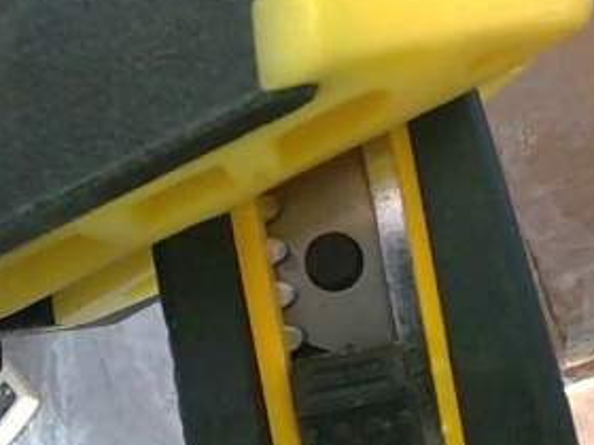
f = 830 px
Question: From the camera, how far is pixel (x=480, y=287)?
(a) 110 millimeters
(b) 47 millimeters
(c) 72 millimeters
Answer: c

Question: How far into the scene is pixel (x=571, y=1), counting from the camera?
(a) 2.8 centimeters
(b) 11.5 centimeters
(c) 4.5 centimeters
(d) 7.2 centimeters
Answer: d

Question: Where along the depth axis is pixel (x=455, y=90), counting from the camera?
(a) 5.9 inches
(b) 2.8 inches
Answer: b

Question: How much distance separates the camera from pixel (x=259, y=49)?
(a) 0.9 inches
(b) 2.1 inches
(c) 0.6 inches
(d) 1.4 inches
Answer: b

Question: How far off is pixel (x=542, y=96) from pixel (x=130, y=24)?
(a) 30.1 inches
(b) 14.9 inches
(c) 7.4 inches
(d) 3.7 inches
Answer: c

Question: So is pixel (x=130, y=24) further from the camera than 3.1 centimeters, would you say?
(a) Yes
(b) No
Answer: a

